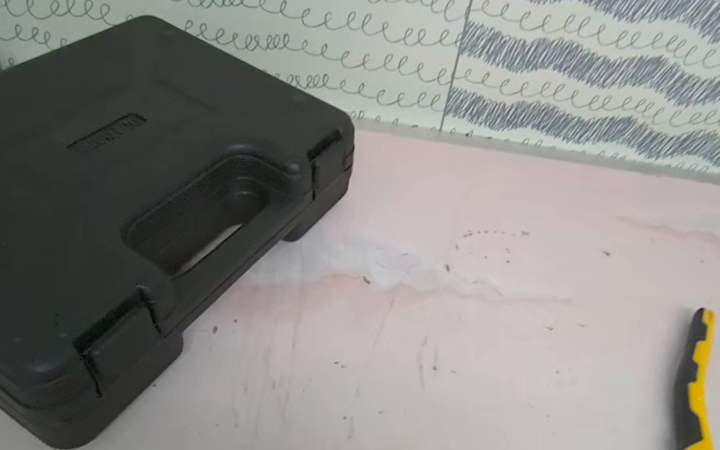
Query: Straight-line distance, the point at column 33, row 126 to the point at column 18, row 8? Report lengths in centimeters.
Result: 21
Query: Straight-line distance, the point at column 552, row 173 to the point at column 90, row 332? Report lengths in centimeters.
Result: 36
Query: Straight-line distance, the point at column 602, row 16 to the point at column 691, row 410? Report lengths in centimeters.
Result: 29
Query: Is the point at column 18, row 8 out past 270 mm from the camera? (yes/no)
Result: Yes.
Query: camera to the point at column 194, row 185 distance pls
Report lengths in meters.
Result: 0.31
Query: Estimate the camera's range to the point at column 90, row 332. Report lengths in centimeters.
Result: 24
